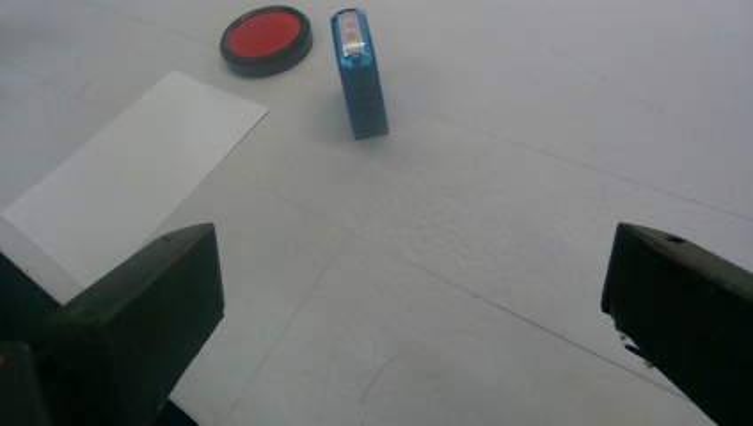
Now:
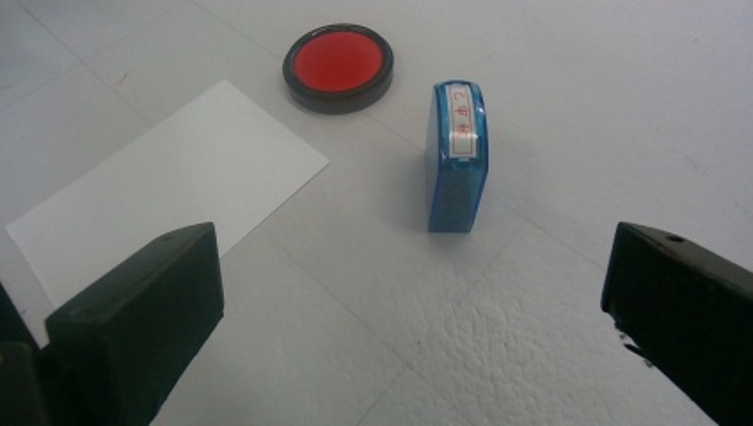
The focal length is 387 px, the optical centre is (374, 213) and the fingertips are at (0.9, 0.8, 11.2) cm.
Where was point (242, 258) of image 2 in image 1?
[207, 191]
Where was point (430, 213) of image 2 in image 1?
[351, 122]
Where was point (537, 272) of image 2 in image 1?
[445, 149]
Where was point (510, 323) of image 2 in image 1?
[428, 188]
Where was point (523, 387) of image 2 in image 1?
[444, 228]
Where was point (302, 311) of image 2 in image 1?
[261, 216]
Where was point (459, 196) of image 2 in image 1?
[363, 93]
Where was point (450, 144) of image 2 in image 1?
[344, 52]
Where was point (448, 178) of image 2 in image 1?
[349, 78]
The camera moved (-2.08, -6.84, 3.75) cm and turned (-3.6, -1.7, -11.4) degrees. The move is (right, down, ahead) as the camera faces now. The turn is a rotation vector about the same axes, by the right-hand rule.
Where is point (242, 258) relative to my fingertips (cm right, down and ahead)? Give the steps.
Same point in image 1: (207, 191)
Lens distortion: small
Corrected for the turn = (207, 191) rotated by (3.6, 1.7, 11.4) degrees = (229, 136)
Shift in y = 136 - 258 = -122 px
Pixels from centre = 136 - 213 = -77 px
Depth = (focal length × move down - pixels from centre × move ahead) / shift = (387 × (-6.84) - (-77) × 3.75) / (-122) = (-2647.08 - (-288.75)) / (-122) = -2358.33 / (-122) = 19.3 cm
Right of the camera = (x - centre x) × depth / focal length = (242 - 374) × 19.3 / 387 = -6.6 cm
Down from the camera = (y - centre y) × depth / focal length = (258 - 213) × 19.3 / 387 = 2.2 cm
From the fingertips = (right, down, depth) - fingertips = (-6.6, 2.2, 19.3) - (0.9, 0.8, 11.2) = (-7.5, 1.4, 8.1) cm
Would the fingertips close on that exact spot? no
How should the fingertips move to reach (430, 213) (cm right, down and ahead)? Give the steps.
Same point in image 1: (351, 122)
Lens distortion: small
Corrected for the turn = (351, 122) rotated by (3.6, 1.7, 11.4) degrees = (383, 94)
Shift in y = 94 - 213 = -119 px
Pixels from centre = 94 - 213 = -119 px
Depth = (focal length × move down - pixels from centre × move ahead) / shift = (387 × (-6.84) - (-119) × 3.75) / (-119) = (-2647.08 - (-446.25)) / (-119) = -2200.83 / (-119) = 18.5 cm
Right of the camera = (x - centre x) × depth / focal length = (430 - 374) × 18.5 / 387 = 2.7 cm
Down from the camera = (y - centre y) × depth / focal length = (213 - 213) × 18.5 / 387 = 0.0 cm
From the fingertips = (right, down, depth) - fingertips = (2.7, 0.0, 18.5) - (0.9, 0.8, 11.2) = (1.8, -0.8, 7.3) cm
Would the fingertips close on that exact spot? no
